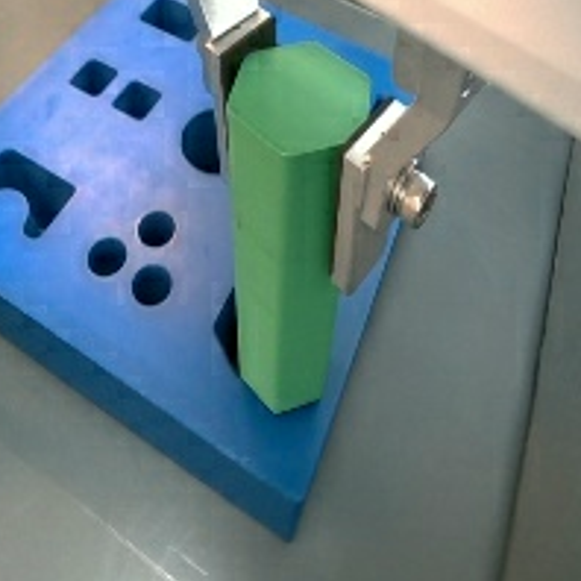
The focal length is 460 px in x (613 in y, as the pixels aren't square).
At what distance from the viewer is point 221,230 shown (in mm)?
233

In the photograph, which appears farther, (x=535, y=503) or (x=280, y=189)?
(x=535, y=503)

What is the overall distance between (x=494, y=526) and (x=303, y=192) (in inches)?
7.24

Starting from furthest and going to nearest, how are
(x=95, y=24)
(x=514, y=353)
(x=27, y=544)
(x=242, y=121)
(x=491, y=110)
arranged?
(x=491, y=110)
(x=95, y=24)
(x=514, y=353)
(x=27, y=544)
(x=242, y=121)

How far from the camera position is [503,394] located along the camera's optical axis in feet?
0.857

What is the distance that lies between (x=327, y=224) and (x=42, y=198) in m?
0.202

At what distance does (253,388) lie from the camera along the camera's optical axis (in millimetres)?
187

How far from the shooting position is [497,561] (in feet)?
0.724

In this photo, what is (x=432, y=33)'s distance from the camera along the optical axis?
0.078 metres

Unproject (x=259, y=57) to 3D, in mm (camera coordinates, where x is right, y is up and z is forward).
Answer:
(-8, 47, 124)

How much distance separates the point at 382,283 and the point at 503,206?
108 millimetres

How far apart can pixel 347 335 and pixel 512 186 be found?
0.196 metres

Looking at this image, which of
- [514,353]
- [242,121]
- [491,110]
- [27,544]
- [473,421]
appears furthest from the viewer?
[491,110]

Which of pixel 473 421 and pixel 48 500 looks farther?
pixel 473 421

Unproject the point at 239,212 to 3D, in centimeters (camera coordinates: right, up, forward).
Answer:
(-1.5, 1.7, 13.2)

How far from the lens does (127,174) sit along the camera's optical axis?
9.62 inches

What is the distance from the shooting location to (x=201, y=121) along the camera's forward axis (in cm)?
27.4

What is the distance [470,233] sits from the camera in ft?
1.031

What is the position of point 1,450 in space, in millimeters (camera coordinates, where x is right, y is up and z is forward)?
(-146, -61, 222)

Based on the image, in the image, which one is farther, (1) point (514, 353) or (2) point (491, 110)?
(2) point (491, 110)

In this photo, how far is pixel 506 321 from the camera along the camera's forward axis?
11.19 inches

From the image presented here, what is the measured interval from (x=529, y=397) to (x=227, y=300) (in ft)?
0.580

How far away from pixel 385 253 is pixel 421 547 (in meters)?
0.113
